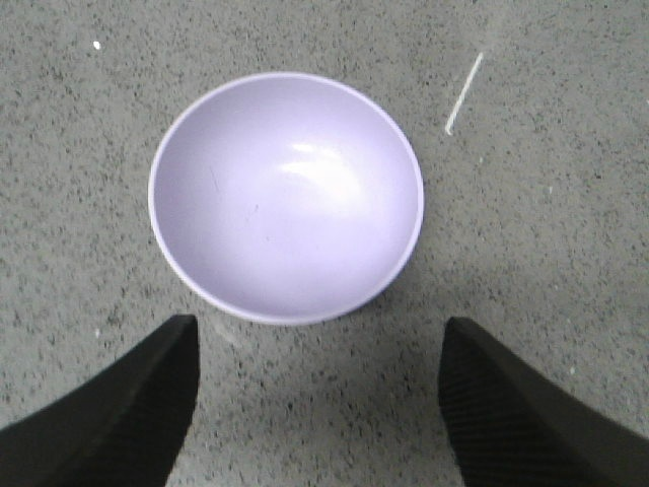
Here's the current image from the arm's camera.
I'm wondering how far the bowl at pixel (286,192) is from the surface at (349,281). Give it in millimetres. 69 mm.
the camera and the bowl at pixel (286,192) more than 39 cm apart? Nope.
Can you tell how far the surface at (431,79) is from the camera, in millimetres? 353 mm.
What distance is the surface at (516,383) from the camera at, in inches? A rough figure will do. 3 in.
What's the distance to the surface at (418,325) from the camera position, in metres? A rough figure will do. 0.28 m.
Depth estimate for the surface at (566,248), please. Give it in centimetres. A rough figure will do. 31 cm.
